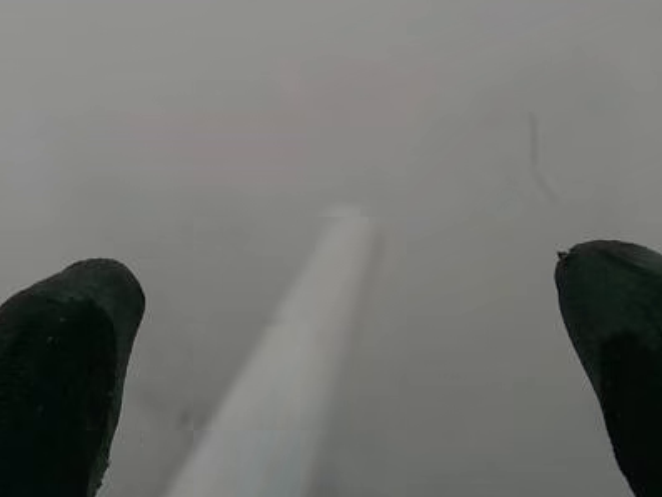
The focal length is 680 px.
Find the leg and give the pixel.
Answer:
(267,456)

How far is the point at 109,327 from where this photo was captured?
86 millimetres

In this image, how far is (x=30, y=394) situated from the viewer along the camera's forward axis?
7.2 centimetres

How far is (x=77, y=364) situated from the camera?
80 millimetres

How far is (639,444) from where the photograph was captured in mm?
84

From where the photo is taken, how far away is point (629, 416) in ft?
0.278

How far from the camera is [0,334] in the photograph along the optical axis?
0.075m

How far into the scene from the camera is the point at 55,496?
0.069 m

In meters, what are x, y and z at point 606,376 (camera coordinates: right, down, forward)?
(0.035, 0.016, 0.088)

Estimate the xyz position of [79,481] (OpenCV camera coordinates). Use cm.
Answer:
(-2.7, 2.4, 7.3)

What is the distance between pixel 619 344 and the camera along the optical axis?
85mm
